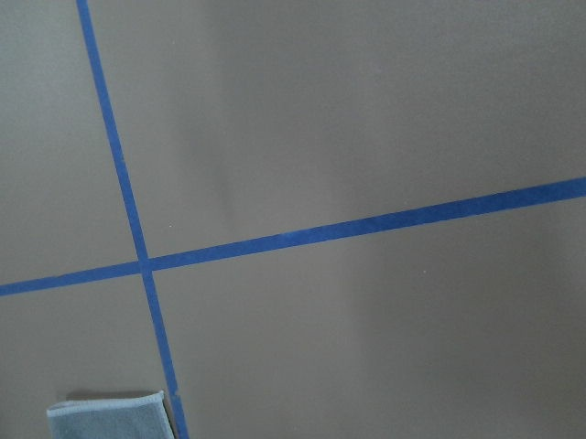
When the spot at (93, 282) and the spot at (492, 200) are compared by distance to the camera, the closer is the spot at (492, 200).
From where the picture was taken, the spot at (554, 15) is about 21.9 centimetres away.
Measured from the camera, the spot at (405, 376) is 26.7 centimetres away.
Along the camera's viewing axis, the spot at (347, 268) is 27.3 centimetres out.
